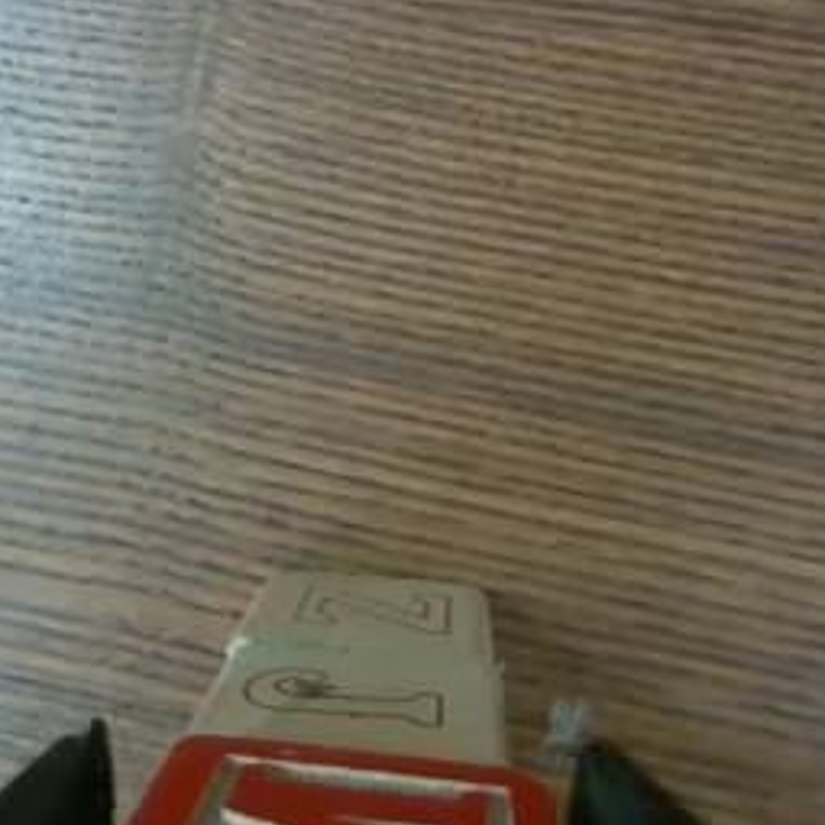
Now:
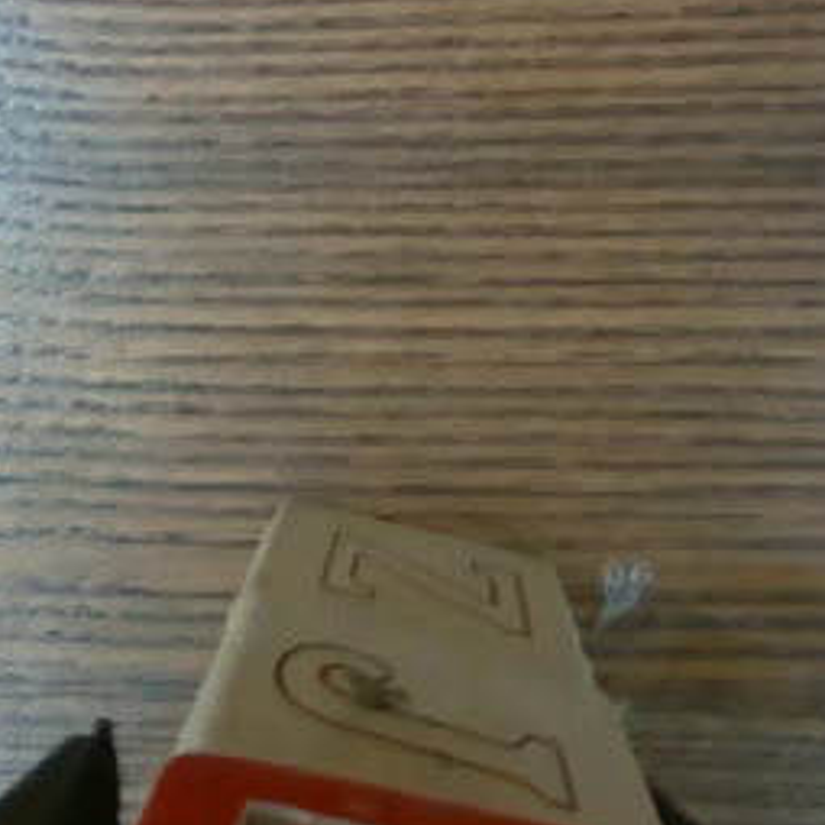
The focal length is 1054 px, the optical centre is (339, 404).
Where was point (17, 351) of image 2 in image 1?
[155, 452]
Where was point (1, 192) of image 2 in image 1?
[172, 336]
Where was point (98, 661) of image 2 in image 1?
[157, 695]
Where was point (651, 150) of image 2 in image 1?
[647, 410]
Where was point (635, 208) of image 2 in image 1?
[627, 448]
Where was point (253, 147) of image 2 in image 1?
[363, 345]
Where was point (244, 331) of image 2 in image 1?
[325, 474]
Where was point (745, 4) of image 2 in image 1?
[731, 325]
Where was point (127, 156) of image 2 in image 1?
[270, 331]
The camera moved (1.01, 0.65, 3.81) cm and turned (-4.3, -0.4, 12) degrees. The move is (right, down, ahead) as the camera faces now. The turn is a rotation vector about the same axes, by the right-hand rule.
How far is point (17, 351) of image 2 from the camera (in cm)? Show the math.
Same point in image 1: (155, 452)
Lens distortion: small
Without the rotation = (155, 452) rotated by (4.3, 0.4, -12) degrees = (169, 410)
Parallax in x = 169 - 17 = 152 px
Pixels from centre = 169 - 339 = -170 px
Depth = (focal length × move right - pixels from centre × move ahead) / parallax = (1054 × 1.01 - (-170) × 3.81) / 152 = (1064.54 - (-647.7)) / 152 = 1712.24 / 152 = 11.3 cm
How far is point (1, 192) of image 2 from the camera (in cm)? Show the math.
Same point in image 1: (172, 336)
Lens distortion: small
Without the rotation = (172, 336) rotated by (4.3, 0.4, -12) degrees = (160, 293)
Parallax in x = 160 - 1 = 159 px
Pixels from centre = 160 - 339 = -179 px
Depth = (focal length × move right - pixels from centre × move ahead) / parallax = (1054 × 1.01 - (-179) × 3.81) / 159 = (1064.54 - (-681.99)) / 159 = 1746.53 / 159 = 11.0 cm
